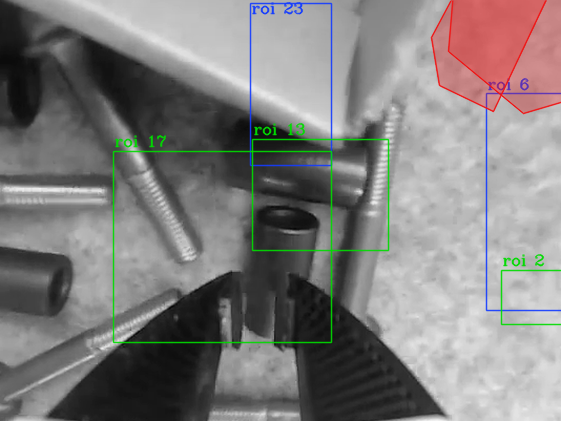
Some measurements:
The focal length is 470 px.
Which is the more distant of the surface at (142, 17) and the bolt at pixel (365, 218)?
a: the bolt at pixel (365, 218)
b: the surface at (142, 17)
a
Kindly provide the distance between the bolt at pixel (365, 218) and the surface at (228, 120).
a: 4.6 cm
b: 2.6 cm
a
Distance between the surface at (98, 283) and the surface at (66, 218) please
2.3 cm.
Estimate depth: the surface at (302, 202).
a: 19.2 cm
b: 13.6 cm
b
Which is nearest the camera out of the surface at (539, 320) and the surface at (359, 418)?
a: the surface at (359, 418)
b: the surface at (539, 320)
a
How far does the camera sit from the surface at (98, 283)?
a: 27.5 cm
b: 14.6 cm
b
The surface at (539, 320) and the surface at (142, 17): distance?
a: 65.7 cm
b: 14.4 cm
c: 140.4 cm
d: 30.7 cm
b
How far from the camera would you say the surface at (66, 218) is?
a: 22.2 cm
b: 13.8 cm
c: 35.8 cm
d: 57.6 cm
b
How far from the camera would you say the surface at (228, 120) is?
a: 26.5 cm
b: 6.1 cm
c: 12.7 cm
c
